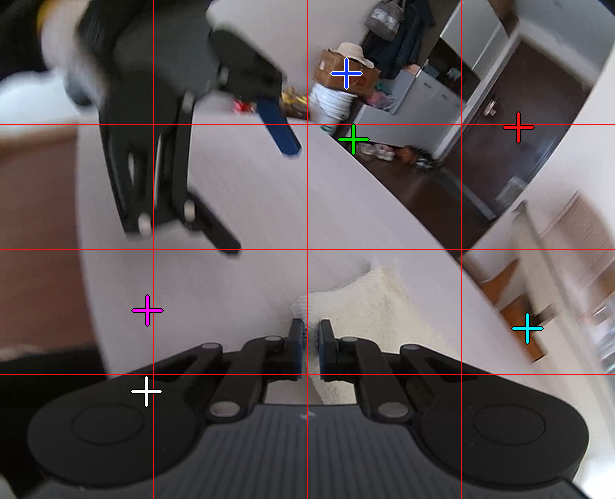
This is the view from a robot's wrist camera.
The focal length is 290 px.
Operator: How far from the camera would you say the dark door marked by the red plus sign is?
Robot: The distance between the lens and the dark door marked by the red plus sign is 231.7 cm.
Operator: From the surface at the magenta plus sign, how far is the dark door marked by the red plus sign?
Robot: As the crow flies, the surface at the magenta plus sign to the dark door marked by the red plus sign is 362.9 cm.
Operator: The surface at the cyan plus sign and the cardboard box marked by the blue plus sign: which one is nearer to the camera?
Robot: Of the surface at the cyan plus sign and the cardboard box marked by the blue plus sign, nearest the camera position is the surface at the cyan plus sign.
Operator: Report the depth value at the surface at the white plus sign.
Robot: The distance from the camera to the surface at the white plus sign is 5.5 cm.
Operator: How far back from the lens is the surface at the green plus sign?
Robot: The camera is separated from the surface at the green plus sign by 224.6 cm.
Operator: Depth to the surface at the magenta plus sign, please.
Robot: The camera's distance to the surface at the magenta plus sign comes out to 15.4 cm.
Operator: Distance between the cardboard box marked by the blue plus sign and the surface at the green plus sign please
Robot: Taking depth into account, the cardboard box marked by the blue plus sign and the surface at the green plus sign are 66.9 cm apart.
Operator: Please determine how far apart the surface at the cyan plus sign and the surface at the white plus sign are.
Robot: The straight-line distance between the surface at the cyan plus sign and the surface at the white plus sign is 45.2 cm.
